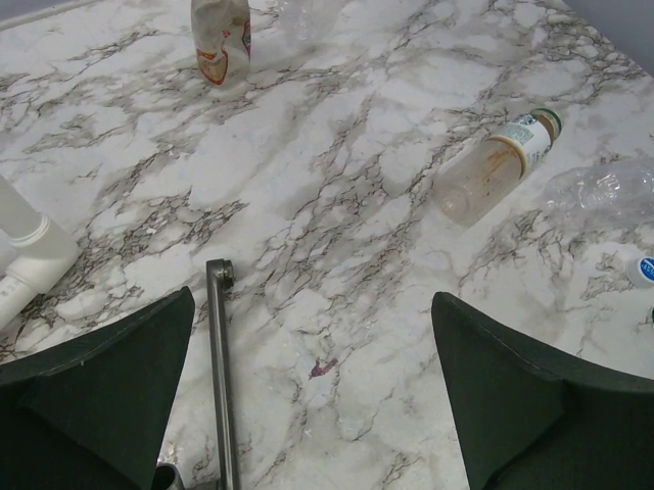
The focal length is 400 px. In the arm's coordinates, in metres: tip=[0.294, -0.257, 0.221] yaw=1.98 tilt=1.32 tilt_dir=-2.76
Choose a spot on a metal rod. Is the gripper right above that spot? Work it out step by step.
Metal rod: pixel (219, 270)
Going straight down, the gripper lands at: (292, 377)
Error right in the picture: about -0.066 m
Error up in the picture: about 0.081 m
Picture right, in the arm's axes = (cos(yaw), sin(yaw)) = (cos(1.98), sin(1.98)) = (-0.398, 0.917)
Picture up, in the arm's axes = (-sin(yaw), cos(yaw)) = (-0.917, -0.398)
Move = error right * picture right + error up * picture up = -0.066 * (-0.398, 0.917) + 0.081 * (-0.917, -0.398) = (-0.048, -0.093) m
New position = tip + move = (0.294, -0.257) + (-0.048, -0.093) = (0.246, -0.350) m
Length of the move = sqrt((-0.048)^2 + (-0.093)^2) = 0.105 m
Lined up (within 0.02 m)? 0.105 >= 0.02, so no
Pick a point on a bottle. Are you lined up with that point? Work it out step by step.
Bottle: pixel (471, 184)
Going straight down, the gripper lands at: (292, 377)
Error right in the picture: about 0.155 m
Error up in the picture: about 0.166 m
Picture right, in the arm's axes = (cos(yaw), sin(yaw)) = (cos(1.98), sin(1.98)) = (-0.398, 0.917)
Picture up, in the arm's axes = (-sin(yaw), cos(yaw)) = (-0.917, -0.398)
Move = error right * picture right + error up * picture up = 0.155 * (-0.398, 0.917) + 0.166 * (-0.917, -0.398) = (-0.214, 0.076) m
New position = tip + move = (0.294, -0.257) + (-0.214, 0.076) = (0.080, -0.181) m
Length of the move = sqrt((-0.214)^2 + 0.076^2) = 0.227 m
Lined up (within 0.02 m)? 0.227 >= 0.02, so no
